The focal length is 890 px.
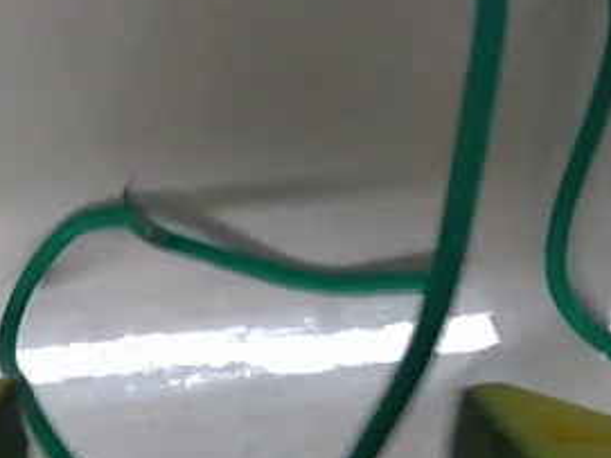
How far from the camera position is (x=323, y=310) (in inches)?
5.56

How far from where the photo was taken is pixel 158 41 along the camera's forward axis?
5.04 inches

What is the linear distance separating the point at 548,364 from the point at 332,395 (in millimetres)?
34

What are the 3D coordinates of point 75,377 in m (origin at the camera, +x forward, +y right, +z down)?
(0.147, -0.038, 0.024)

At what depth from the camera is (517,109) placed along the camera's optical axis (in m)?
0.130

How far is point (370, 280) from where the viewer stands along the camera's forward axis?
0.139 metres

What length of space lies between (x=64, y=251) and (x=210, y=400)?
34 millimetres

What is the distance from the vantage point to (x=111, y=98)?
0.131 metres

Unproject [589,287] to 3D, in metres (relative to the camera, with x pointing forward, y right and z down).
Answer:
(0.139, 0.042, 0.008)

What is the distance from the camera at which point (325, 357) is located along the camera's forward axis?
14.4 centimetres

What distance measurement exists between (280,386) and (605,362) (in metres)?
0.050

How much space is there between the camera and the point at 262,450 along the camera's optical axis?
0.150 m

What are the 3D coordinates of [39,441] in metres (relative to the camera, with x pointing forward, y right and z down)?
(0.151, -0.045, 0.035)

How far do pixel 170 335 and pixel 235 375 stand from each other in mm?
12

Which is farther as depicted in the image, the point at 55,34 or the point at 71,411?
the point at 71,411

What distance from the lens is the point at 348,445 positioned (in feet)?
0.488

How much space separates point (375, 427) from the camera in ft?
0.485

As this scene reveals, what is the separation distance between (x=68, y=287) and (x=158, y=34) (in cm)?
4.3

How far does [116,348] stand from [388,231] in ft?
0.157
